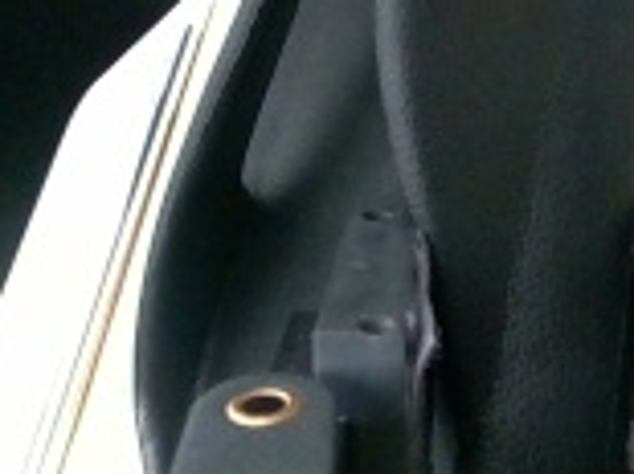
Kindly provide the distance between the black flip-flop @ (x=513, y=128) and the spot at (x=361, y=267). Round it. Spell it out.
two centimetres
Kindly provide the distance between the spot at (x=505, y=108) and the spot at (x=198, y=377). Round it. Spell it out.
nine centimetres
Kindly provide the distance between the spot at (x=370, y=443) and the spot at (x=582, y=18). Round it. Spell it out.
five centimetres
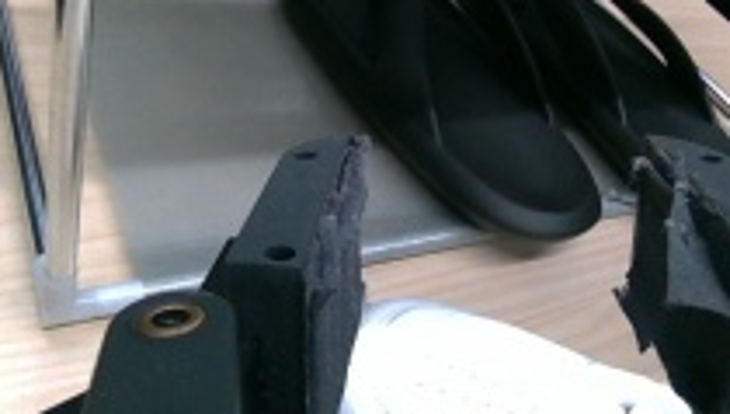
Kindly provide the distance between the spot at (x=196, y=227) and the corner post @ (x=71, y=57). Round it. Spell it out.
thirteen centimetres
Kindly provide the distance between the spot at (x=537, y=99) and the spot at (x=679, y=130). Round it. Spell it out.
ten centimetres
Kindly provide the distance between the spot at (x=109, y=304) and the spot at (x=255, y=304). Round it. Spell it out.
twenty-three centimetres
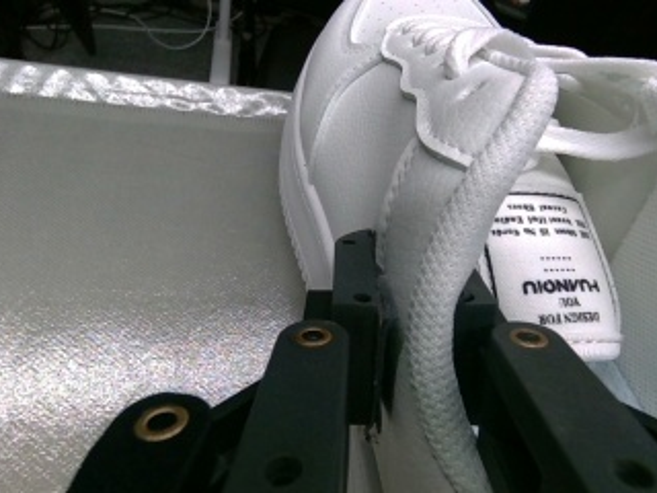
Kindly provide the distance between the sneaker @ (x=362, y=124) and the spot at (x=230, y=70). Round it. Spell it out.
one hundred sixty-five centimetres
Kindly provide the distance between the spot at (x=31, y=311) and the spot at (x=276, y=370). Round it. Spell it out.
twelve centimetres
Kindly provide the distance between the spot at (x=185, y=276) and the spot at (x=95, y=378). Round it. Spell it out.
five centimetres
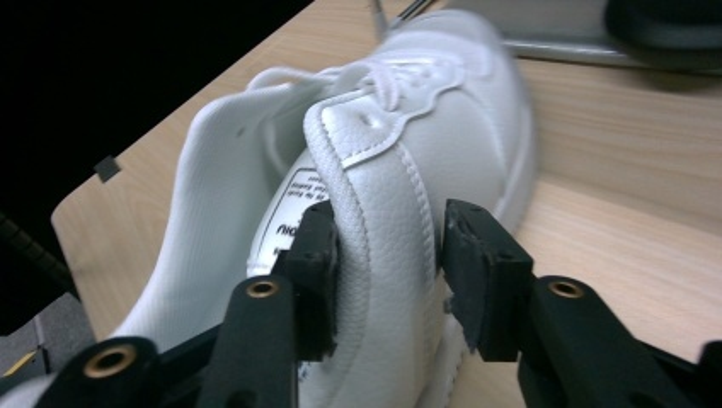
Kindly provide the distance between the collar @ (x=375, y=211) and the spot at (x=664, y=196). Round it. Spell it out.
fifteen centimetres
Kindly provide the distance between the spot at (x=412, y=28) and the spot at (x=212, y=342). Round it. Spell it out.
twenty centimetres
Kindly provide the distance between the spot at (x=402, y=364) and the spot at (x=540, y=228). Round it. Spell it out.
eleven centimetres
